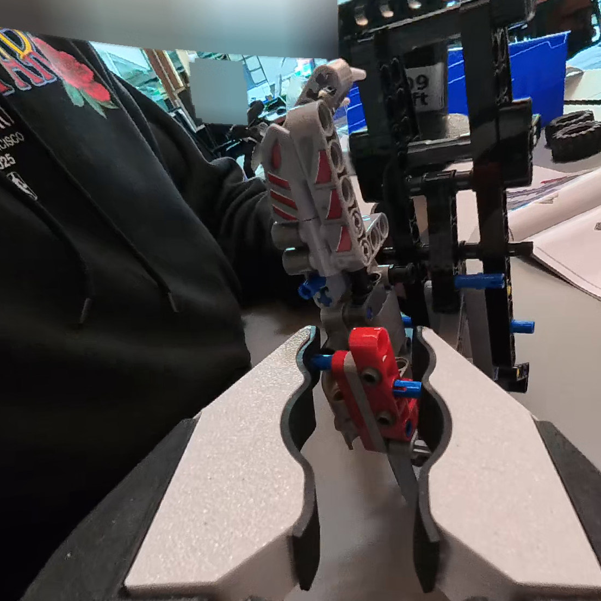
**Can you tell how far the point at (165, 366) is from the camera?**
Around 28.5 cm

**For this image, determine the depth of the point at (459, 540).**
Around 6.0 cm

**Is the point at (575, 424) or the point at (104, 437) the nearer one?**
The point at (575, 424)

**Find the distance between the point at (598, 282) and the camera.**
Around 27.4 cm

**distance from camera to the point at (47, 432)?**
Around 22.4 cm

